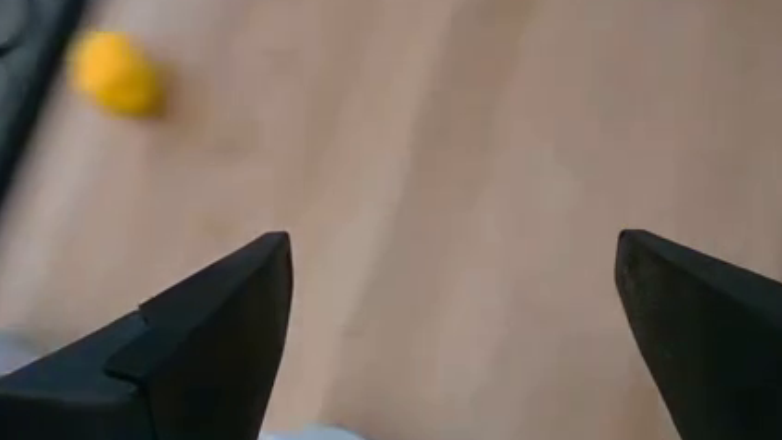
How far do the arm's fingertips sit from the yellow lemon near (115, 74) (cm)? The distance from the fingertips to the yellow lemon near (115, 74) is 34.8 cm.
